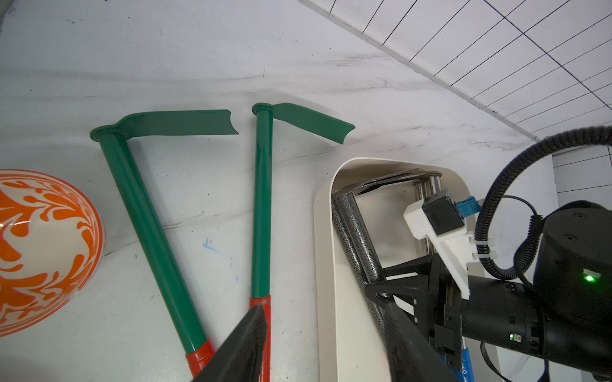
How big is the green shaft seen at (113, 144) along its longest side?

0.222 m

